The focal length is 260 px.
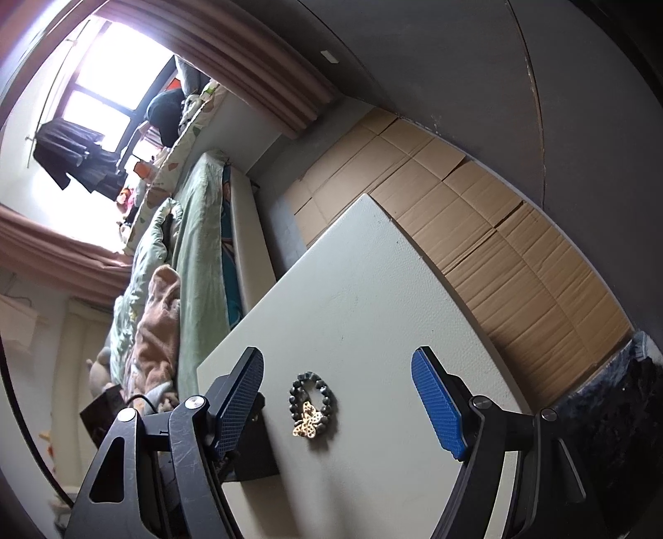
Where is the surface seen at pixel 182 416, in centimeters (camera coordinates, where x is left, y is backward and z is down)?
(4.9, -6.4, 4.2)

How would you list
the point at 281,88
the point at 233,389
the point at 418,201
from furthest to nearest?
the point at 281,88 → the point at 418,201 → the point at 233,389

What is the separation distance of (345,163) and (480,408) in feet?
3.853

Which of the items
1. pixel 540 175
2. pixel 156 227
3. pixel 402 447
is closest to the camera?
pixel 402 447

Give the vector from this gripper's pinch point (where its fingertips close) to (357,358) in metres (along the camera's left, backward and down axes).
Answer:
(-0.019, -0.097, 0.030)

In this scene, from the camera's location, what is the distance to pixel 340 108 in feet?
4.244

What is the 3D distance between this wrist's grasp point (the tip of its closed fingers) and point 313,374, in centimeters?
13.0

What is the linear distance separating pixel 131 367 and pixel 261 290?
504 mm

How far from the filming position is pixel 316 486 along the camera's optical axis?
204 millimetres

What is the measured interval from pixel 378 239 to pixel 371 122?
111.7cm

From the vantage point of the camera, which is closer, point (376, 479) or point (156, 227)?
point (376, 479)

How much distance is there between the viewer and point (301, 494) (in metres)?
0.210

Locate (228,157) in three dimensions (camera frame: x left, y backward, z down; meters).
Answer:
(0.689, -1.402, -0.828)

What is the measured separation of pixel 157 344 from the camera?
518 mm

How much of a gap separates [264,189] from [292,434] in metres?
1.538

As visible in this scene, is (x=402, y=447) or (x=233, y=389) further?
(x=402, y=447)

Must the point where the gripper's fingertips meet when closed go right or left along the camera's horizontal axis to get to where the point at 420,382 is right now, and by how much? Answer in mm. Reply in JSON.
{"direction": "right", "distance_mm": 37}

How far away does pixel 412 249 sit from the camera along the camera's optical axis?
220mm

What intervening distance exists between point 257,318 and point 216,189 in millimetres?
945

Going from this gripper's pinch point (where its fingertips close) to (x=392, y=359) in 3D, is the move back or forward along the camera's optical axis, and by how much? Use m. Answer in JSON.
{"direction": "forward", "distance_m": 0.074}

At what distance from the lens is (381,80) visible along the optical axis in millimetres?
723

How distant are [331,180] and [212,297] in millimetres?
767

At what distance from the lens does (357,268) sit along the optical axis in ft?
0.841

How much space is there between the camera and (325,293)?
0.277 m

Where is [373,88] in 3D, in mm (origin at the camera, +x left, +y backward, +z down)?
(-165, -856, -855)

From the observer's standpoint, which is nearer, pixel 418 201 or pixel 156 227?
pixel 418 201

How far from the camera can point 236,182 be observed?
1.286 meters
